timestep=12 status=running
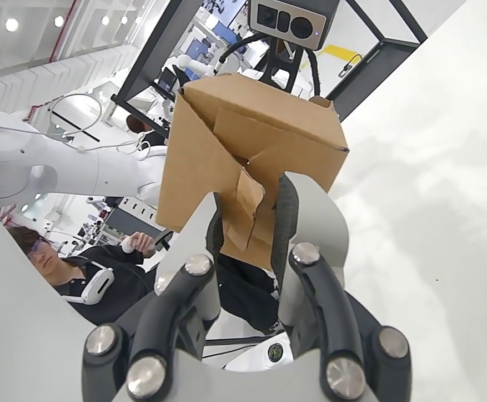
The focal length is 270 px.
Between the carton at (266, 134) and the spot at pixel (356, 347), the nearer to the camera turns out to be the spot at pixel (356, 347).
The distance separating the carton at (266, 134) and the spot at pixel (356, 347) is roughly 3.8 inches.
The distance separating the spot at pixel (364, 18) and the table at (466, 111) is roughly 38.3 inches.
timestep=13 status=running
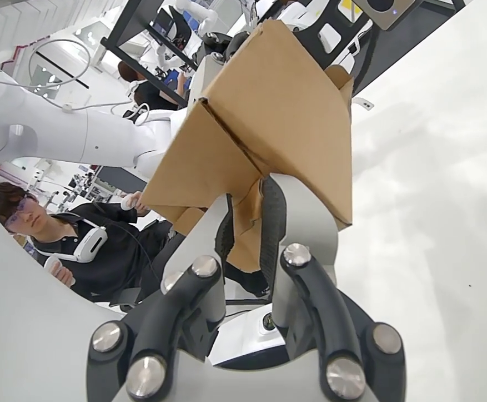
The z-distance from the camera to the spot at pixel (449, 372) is 8.7 inches.
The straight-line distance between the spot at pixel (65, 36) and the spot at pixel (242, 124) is 210.3 inches.
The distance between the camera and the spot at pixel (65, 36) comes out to 156.1 inches.
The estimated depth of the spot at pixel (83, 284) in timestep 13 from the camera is 36.6 inches.
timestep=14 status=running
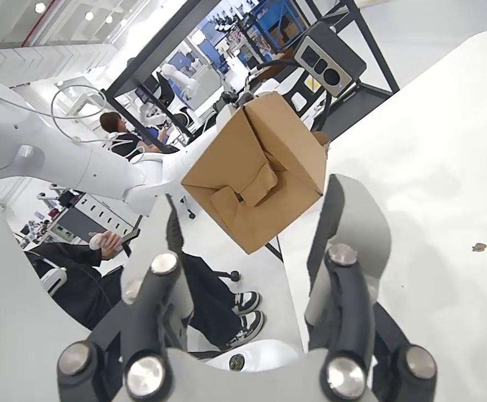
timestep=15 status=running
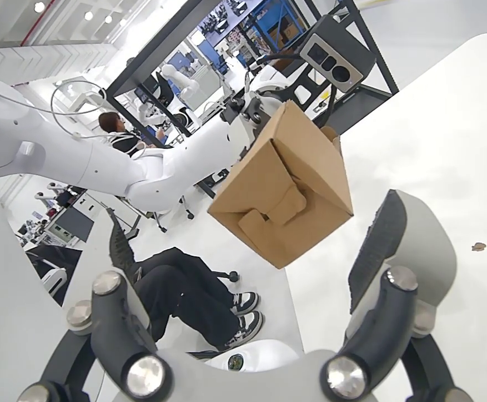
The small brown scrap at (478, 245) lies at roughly 11.2 inches from the camera.
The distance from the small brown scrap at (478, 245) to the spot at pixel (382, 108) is 15.3 inches.
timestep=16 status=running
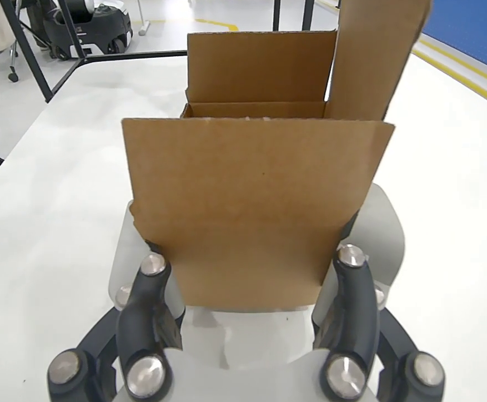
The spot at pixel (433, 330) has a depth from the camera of 5.9 inches.
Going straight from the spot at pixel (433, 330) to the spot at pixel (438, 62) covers 110.5 inches.
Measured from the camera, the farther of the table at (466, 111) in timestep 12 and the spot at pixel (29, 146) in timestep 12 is the spot at pixel (29, 146) in timestep 12.
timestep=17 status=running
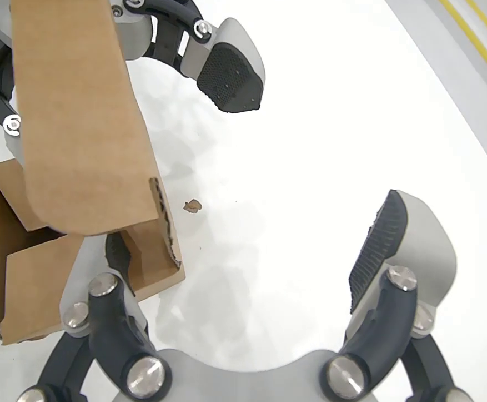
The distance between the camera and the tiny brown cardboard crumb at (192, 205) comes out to 8.8 inches.
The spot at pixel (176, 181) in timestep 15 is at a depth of 19.6 inches.
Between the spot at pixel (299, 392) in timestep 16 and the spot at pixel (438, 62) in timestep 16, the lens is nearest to the spot at pixel (299, 392) in timestep 16.
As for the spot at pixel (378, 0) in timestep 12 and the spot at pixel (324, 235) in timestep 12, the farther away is the spot at pixel (378, 0) in timestep 12.
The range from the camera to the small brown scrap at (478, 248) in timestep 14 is 11.1 inches.
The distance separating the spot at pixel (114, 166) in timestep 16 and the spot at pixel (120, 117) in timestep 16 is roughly 3.6 inches.
